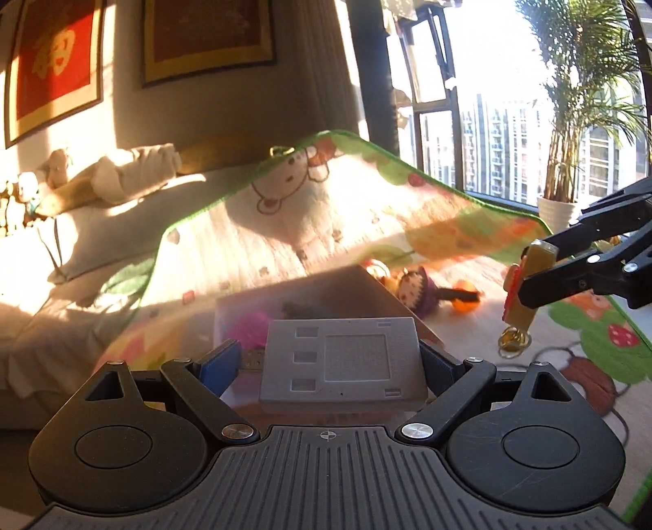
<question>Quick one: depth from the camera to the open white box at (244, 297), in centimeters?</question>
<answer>36.7 cm.</answer>
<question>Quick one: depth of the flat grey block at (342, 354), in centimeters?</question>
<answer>12.9 cm.</answer>
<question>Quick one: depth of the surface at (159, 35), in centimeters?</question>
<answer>99.2 cm.</answer>
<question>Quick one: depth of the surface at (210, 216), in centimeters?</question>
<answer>78.6 cm.</answer>
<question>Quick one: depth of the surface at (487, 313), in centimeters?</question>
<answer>38.6 cm.</answer>
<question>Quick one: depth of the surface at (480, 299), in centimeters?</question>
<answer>42.2 cm.</answer>
